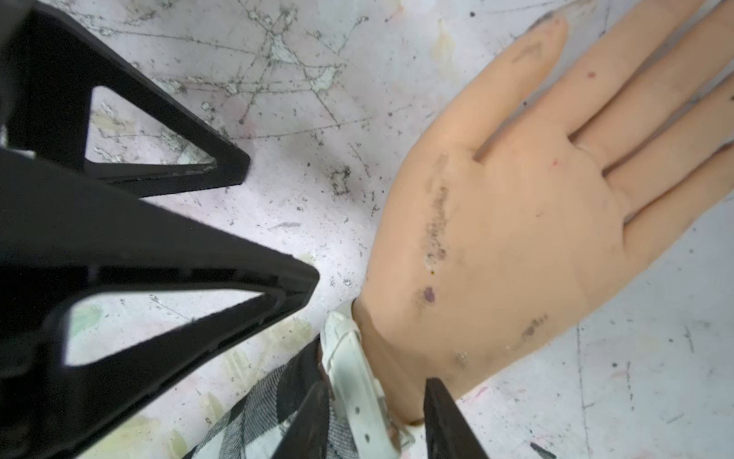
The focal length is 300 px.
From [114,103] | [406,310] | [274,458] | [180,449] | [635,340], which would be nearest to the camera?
[274,458]

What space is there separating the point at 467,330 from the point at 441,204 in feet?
0.131

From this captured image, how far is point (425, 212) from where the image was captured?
94 mm

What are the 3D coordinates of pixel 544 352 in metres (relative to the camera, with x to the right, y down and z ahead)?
(0.082, 0.053, 0.138)

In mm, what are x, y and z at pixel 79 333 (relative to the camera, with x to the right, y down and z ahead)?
(-182, 61, 195)

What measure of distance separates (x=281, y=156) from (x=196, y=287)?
9.9 centimetres

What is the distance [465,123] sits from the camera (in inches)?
3.73

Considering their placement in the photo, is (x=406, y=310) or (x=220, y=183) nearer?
(x=406, y=310)

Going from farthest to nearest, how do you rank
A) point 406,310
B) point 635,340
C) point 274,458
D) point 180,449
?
point 180,449 > point 635,340 > point 406,310 > point 274,458

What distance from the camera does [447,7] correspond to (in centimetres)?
12.8

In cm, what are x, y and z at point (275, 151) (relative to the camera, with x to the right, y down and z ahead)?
(-4.6, -3.7, 15.3)

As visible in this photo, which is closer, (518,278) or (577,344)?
(518,278)

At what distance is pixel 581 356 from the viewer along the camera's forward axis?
0.135m

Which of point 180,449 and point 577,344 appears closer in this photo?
point 577,344

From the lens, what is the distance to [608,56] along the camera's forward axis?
3.89 inches

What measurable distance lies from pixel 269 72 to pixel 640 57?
0.149m

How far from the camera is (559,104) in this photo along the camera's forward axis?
102 millimetres

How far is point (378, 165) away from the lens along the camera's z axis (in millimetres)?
144

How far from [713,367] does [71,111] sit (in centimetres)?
26.6

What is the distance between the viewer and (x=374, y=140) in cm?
14.2

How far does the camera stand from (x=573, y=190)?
10.0 centimetres

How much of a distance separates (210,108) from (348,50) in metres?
0.077

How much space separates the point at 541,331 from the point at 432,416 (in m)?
0.047
